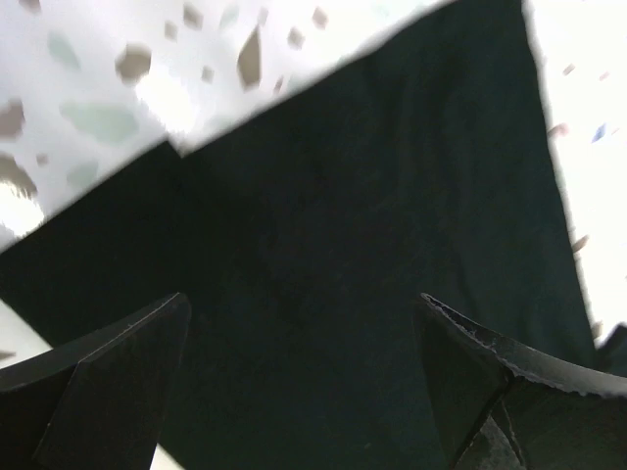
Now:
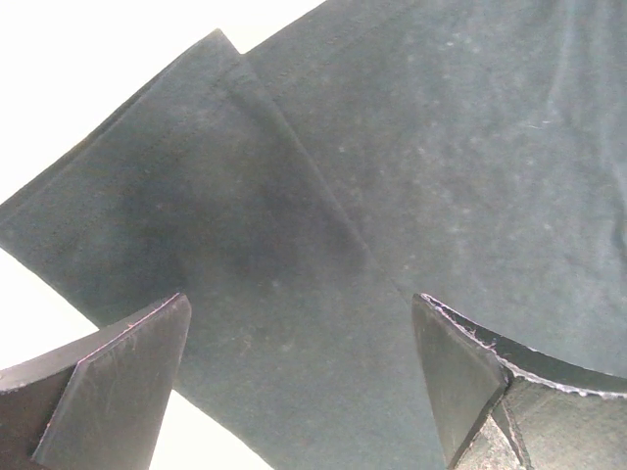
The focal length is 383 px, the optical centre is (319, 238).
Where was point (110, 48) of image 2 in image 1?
[93, 147]
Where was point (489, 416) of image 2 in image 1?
on the gripper
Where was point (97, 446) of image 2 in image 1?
on the gripper
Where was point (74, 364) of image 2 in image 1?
on the gripper
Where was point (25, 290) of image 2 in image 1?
[1, 321]
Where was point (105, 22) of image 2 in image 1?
[92, 131]
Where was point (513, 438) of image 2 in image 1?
on the gripper
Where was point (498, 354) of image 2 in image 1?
on the gripper
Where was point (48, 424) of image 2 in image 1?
on the gripper
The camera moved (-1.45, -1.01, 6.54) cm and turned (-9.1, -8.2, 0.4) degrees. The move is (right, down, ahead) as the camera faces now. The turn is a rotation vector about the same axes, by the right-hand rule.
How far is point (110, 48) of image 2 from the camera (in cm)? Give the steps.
Same point in image 1: (93, 147)
Lens distortion: small
Without the rotation = (93, 147) rotated by (9.1, 8.2, -0.4) degrees = (152, 90)
Parallax in x = 152 - 110 = 42 px
Pixels from centre = 152 - 319 = -167 px
Depth = (focal length * move right - pixels from centre * move ahead) / parallax = (383 * (-1.45) - (-167) * 6.54) / 42 = (-555.35 - (-1092.18)) / 42 = 536.83 / 42 = 12.8 cm
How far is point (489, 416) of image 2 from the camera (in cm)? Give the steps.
Same point in image 1: it moves with the camera, so can't triangulate
Estimated depth ~ 8.2 cm
